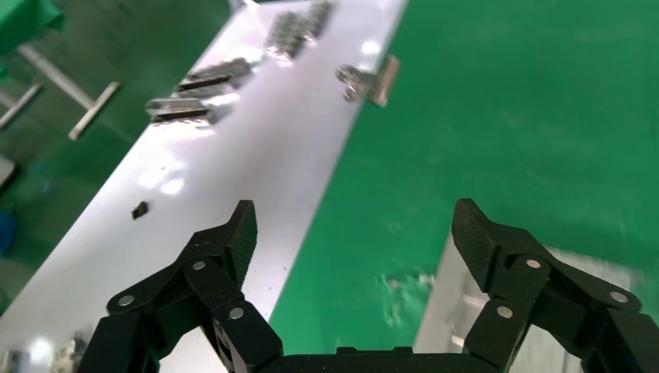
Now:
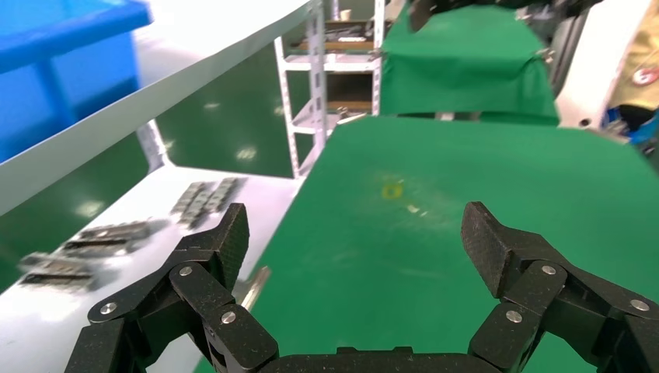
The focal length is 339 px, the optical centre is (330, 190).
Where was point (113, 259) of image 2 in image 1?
[223, 96]
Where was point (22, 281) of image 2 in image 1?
[153, 121]
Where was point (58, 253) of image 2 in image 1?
[174, 96]
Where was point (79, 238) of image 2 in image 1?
[188, 80]
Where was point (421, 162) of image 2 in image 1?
out of view
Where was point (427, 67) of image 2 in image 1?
out of view
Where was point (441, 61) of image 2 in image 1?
out of view
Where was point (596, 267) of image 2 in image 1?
out of view
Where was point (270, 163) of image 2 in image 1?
hidden
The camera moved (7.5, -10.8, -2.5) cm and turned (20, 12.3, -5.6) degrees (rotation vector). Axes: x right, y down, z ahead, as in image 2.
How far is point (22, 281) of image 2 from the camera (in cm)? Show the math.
Match in image 1: (153, 121)
Lens distortion: small
Corrected for the turn = (153, 121) rotated by (-20, -12.3, 5.6) degrees = (55, 216)
Disparity in y = 216 - 281 = -65 px
Pixels from centre = 216 - 190 = 26 px
Depth = (focal length · move down - pixels from centre · move ahead) / disparity = (339 · (-10.8) - 26 · (-2.5)) / (-65) = (-3661.2 - (-65)) / (-65) = -3596.2 / (-65) = 55.3 cm
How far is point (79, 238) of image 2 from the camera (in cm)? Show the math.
Match in image 1: (188, 80)
Lens distortion: small
Corrected for the turn = (188, 80) rotated by (-20, -12.3, 5.6) degrees = (111, 179)
Disparity in y = 179 - 238 = -59 px
Pixels from centre = 179 - 190 = -11 px
Depth = (focal length · move down - pixels from centre · move ahead) / disparity = (339 · (-10.8) - (-11) · (-2.5)) / (-59) = (-3661.2 - 27.5) / (-59) = -3688.7 / (-59) = 62.5 cm
